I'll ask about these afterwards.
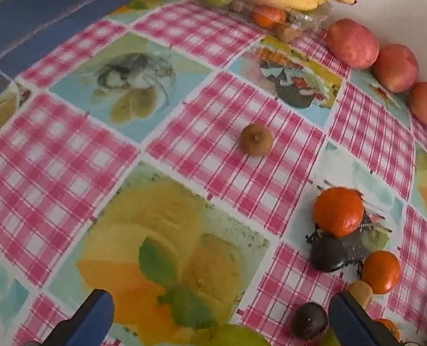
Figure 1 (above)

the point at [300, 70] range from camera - 290 millimeters
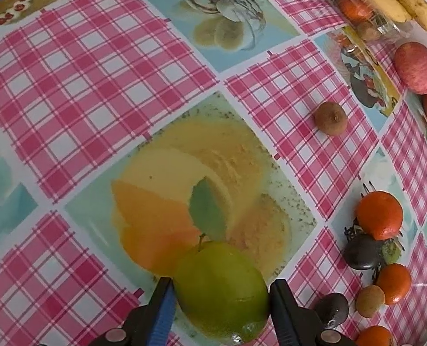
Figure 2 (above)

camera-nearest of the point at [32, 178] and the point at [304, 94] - The point at [32, 178]
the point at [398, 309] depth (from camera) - 201 millimeters
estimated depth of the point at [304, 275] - 163 millimeters
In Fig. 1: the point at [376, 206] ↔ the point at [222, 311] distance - 180 millimeters
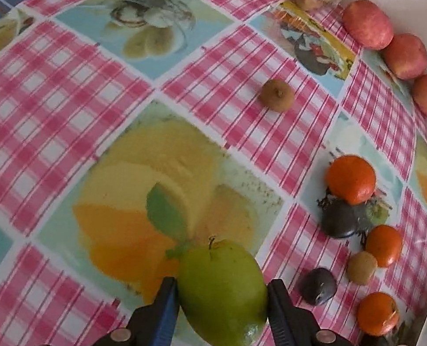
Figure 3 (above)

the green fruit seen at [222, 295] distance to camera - 96 millimeters
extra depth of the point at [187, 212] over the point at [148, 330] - 82 millimeters
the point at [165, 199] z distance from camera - 153 millimeters
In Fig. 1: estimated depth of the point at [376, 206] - 227 millimeters
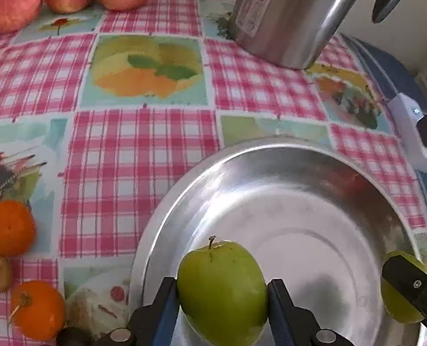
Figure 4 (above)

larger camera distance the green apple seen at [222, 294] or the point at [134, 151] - The point at [134, 151]
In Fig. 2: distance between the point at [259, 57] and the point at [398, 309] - 272 millimeters
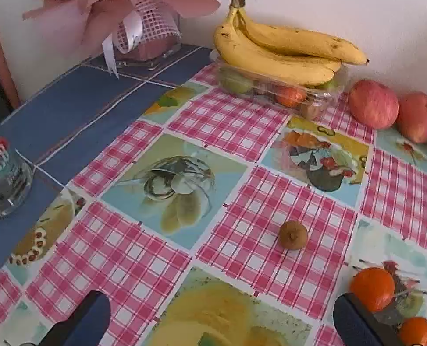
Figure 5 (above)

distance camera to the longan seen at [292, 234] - 213 millimeters
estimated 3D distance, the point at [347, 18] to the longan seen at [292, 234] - 347 millimeters
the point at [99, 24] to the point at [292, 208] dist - 348 millimeters
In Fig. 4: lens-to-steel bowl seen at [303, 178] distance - 209 millimeters
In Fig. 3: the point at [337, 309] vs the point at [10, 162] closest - The point at [10, 162]
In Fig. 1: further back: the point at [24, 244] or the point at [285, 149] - The point at [285, 149]
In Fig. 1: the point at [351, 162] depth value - 243 millimeters
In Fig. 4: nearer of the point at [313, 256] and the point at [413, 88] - The point at [313, 256]
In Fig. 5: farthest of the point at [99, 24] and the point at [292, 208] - The point at [99, 24]
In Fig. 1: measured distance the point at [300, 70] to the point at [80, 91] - 236 millimeters
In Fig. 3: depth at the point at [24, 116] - 138 millimeters
